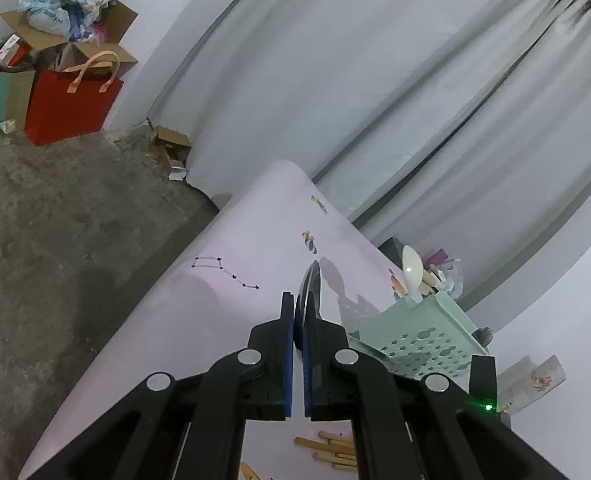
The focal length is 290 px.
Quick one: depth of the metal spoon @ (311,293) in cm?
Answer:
12.1 cm
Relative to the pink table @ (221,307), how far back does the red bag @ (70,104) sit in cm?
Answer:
39.8 cm
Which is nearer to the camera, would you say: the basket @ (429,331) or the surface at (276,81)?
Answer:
the basket @ (429,331)
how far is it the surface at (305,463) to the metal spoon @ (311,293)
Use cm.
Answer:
18.7 cm
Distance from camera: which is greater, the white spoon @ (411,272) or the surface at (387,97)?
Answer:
the surface at (387,97)
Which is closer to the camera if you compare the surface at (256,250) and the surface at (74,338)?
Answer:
the surface at (256,250)
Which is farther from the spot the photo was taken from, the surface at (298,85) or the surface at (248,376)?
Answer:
the surface at (298,85)
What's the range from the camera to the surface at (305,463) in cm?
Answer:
19.6 cm
